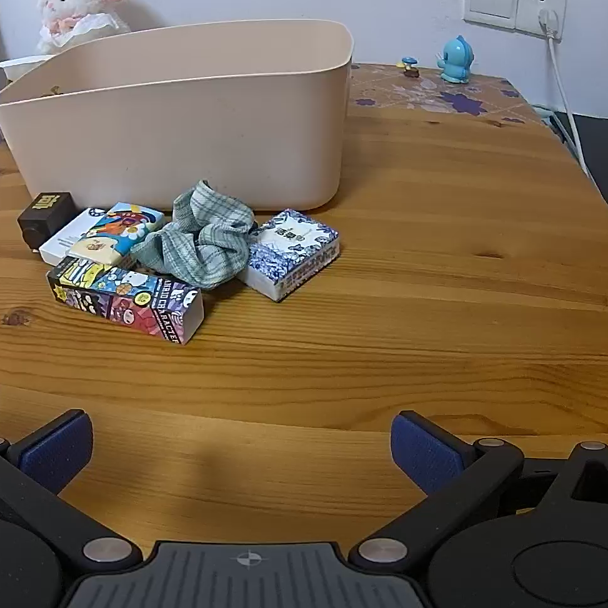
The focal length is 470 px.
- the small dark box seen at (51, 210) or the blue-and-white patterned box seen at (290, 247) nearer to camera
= blue-and-white patterned box
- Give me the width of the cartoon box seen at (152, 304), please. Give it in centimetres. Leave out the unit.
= 3.4
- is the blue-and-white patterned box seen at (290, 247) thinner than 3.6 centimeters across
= No.
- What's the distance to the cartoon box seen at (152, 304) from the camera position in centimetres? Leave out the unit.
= 27.1
